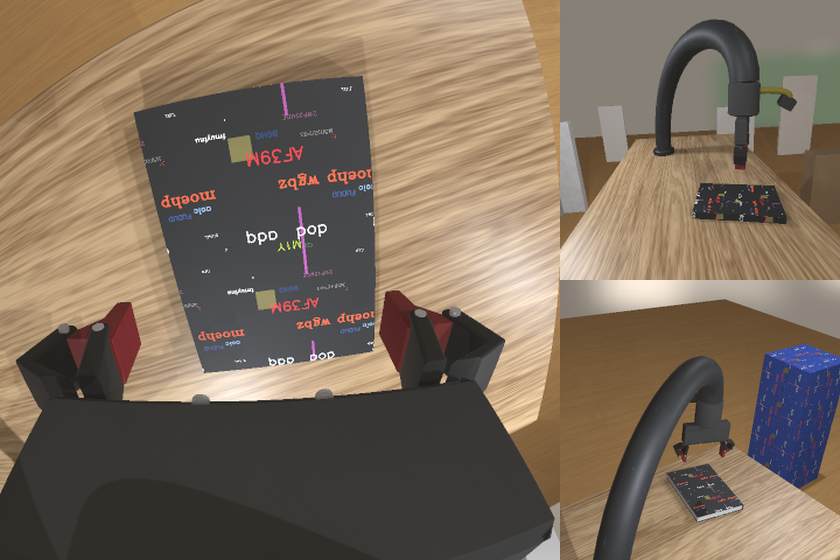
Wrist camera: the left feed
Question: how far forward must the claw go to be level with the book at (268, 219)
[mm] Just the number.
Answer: 99

